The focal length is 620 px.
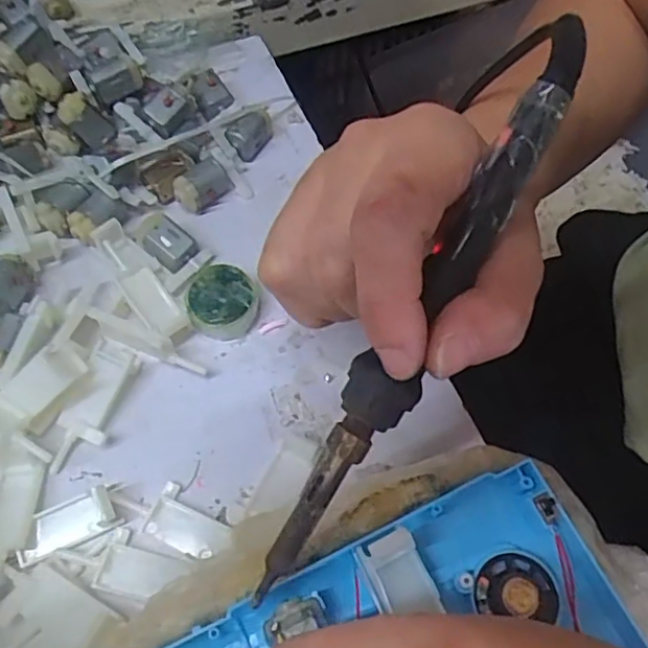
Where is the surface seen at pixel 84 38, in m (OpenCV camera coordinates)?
(-0.141, -0.168, 0.363)

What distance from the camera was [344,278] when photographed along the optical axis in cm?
17.8

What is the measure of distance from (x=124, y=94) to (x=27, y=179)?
7.1cm

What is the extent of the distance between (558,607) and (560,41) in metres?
0.19

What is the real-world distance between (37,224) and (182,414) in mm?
122

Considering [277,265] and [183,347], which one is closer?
[277,265]

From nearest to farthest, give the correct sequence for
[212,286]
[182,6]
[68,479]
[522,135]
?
[522,135]
[68,479]
[212,286]
[182,6]

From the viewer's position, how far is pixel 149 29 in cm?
37.4

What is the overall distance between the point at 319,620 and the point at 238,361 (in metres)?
0.13

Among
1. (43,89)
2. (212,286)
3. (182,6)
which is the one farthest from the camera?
(182,6)

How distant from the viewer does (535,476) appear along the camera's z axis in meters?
0.22

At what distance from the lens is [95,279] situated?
1.007 feet

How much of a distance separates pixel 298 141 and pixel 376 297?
0.21 m

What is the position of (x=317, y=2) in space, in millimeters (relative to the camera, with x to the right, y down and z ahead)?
(-4, -211, 405)

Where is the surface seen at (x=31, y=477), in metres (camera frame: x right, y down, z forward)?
(-0.121, 0.063, 0.255)

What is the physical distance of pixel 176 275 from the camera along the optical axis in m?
0.30

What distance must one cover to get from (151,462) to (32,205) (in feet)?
0.47

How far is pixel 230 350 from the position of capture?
0.960ft

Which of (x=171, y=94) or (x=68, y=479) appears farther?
(x=171, y=94)

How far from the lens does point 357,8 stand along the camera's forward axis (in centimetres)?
42.3

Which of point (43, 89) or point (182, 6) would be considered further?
point (182, 6)

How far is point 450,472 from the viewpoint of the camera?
0.760ft

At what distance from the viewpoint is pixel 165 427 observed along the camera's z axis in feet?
0.90
